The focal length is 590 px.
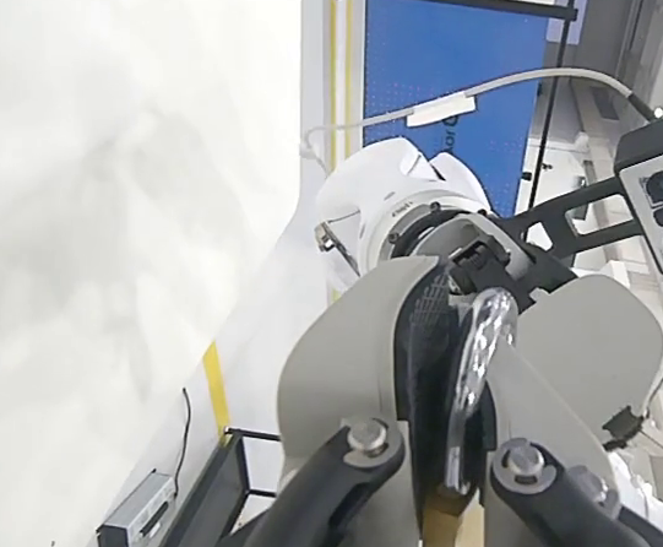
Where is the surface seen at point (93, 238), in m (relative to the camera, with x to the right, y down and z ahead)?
(-0.127, -0.018, 0.352)

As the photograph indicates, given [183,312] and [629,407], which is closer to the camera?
[629,407]

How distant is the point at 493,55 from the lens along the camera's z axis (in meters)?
3.25

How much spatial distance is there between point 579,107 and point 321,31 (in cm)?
416.9

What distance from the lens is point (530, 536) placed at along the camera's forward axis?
7.6 cm

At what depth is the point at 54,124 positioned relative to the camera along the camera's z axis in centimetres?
30.5

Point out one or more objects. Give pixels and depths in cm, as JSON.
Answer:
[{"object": "chrome shackle", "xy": [483, 353], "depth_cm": 10.8}]

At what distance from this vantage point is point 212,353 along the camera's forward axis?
2352 millimetres

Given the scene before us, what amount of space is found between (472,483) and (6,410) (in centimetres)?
27.1

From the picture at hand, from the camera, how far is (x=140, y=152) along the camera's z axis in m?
0.38

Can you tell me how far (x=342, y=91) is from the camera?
11.833 feet

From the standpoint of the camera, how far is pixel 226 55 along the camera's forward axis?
18.58 inches

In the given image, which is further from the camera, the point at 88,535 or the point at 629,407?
the point at 88,535

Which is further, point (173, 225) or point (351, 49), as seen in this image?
point (351, 49)

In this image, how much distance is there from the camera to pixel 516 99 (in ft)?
10.99

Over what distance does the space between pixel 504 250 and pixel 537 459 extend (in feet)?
0.44

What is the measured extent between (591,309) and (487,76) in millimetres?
3435

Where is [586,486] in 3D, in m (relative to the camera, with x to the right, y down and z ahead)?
(0.037, 0.032, 0.080)
